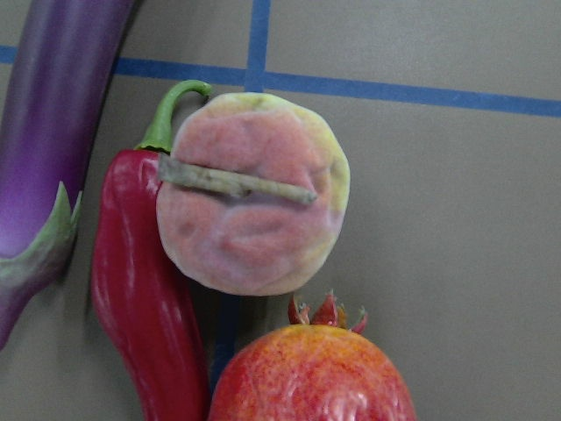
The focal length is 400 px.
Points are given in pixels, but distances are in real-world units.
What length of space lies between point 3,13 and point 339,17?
183mm

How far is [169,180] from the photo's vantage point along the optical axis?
0.473ft

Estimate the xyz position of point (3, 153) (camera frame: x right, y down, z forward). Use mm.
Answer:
(-117, -23, 170)

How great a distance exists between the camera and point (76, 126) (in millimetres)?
179

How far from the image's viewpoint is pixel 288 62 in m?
0.220

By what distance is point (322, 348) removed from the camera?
137 millimetres

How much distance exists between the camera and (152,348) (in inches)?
6.24

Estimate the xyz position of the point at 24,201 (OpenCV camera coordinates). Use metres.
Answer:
(-0.108, -0.003, 0.170)

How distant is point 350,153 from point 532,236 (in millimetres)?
104

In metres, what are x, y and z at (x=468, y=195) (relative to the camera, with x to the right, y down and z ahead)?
(0.098, -0.007, 0.212)

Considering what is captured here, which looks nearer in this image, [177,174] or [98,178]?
[177,174]

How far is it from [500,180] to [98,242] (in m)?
0.198

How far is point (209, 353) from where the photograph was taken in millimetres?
192

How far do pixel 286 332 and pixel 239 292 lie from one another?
2.2 cm

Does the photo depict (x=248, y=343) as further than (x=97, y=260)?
Yes

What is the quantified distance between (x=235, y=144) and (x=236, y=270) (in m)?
0.044

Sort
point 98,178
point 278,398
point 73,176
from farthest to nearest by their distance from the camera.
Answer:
point 98,178 > point 73,176 > point 278,398

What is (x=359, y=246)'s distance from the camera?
0.673 ft

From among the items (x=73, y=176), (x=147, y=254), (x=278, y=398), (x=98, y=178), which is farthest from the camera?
(x=98, y=178)

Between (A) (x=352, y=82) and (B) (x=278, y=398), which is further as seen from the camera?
(A) (x=352, y=82)

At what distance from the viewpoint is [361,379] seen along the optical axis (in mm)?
131

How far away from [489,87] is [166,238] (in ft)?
0.625

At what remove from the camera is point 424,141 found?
216 mm
